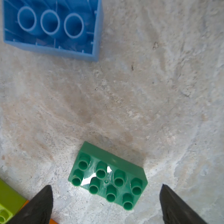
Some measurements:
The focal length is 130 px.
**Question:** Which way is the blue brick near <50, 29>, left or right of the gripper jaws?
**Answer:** left

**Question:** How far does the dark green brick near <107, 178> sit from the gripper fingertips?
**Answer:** approx. 1.4 centimeters

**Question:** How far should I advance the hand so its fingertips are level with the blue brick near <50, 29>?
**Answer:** approx. 4.3 centimeters

